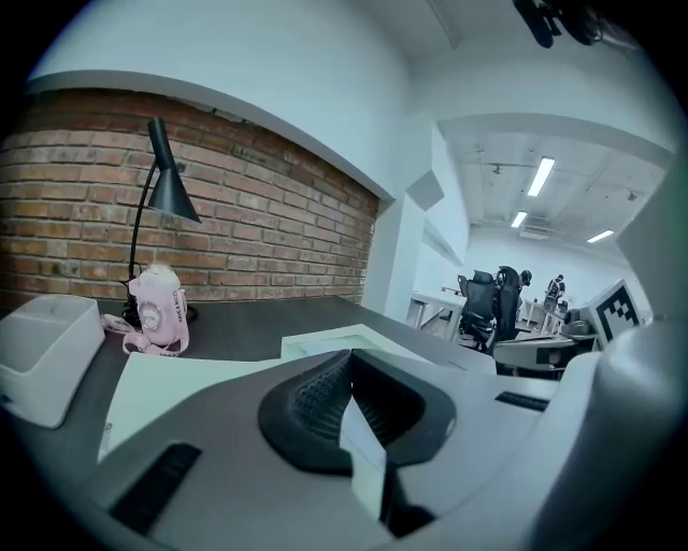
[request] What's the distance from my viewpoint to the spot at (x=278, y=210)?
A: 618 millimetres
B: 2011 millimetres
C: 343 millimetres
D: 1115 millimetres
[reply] A
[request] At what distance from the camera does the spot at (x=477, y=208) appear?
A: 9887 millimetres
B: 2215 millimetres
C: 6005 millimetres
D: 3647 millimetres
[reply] D
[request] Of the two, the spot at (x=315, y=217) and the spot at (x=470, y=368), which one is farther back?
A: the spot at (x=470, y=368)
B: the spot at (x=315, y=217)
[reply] B
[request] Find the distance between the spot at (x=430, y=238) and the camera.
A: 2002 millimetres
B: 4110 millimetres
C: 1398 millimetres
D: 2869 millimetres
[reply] A
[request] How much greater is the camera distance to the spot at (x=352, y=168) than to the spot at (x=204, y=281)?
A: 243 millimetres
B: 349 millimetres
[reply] A
